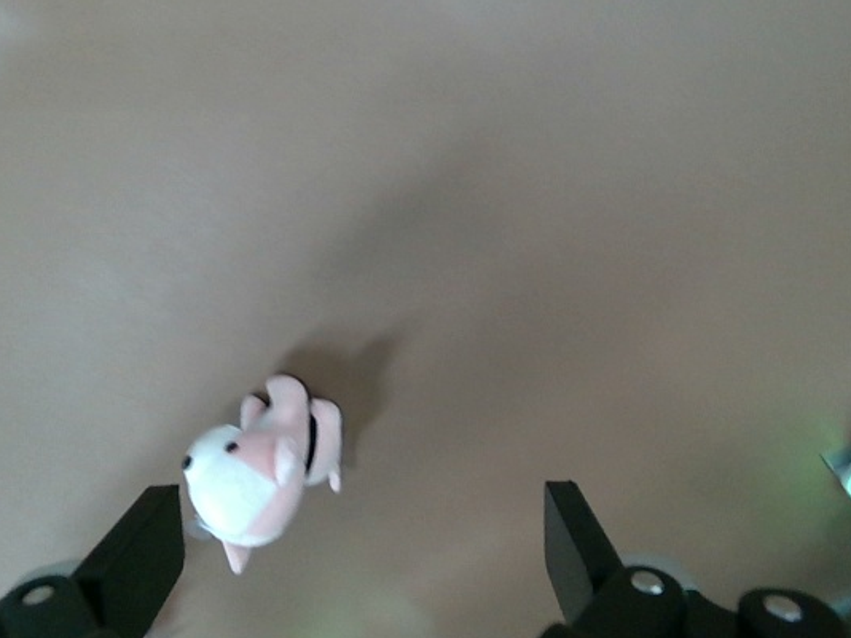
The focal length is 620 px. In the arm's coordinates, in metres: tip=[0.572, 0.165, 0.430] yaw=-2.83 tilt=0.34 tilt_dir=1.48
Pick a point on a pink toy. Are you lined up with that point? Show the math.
Pink toy: pixel (249, 472)
Going straight down, the gripper lands at: (450, 138)
Offset right in the image ≈ -0.166 m
Offset up in the image ≈ -0.268 m
Image right, in the arm's axes = (cos(yaw), sin(yaw)) = (cos(-2.83), sin(-2.83)) = (-0.952, -0.307)
Image up, in the arm's axes = (-sin(yaw), cos(yaw)) = (0.307, -0.952)
Move = offset right × image right + offset up × image up = -0.166 × (-0.952, -0.307) + (-0.268) × (0.307, -0.952) = (0.076, 0.306) m
Target = tip + move = (0.572, 0.165) + (0.076, 0.306) = (0.648, 0.471) m
Length of the move = √(0.076² + 0.306²) = 0.315 m
Lined up (within 0.02 m)? 0.315 ≥ 0.02, so no
